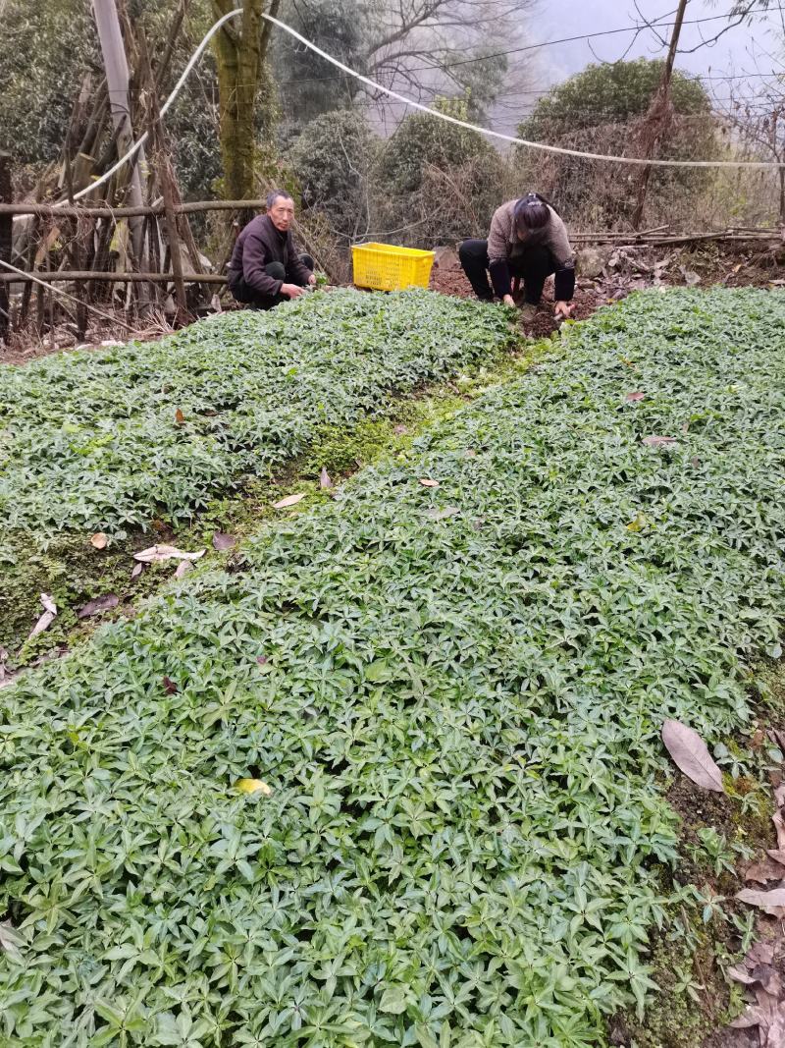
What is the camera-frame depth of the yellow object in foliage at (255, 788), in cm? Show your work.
Edge pixels: (234, 785), (270, 787)
Real size across the view ≈ 10.4 cm
Size in pixels = sqrt((270 - 234)^2 + (787 - 785)^2) = 36 px
Focal length ≈ 710 px
Distance from the camera = focal length * real size / size in pixels = 710 * 10.4 / 36 = 205.1 cm
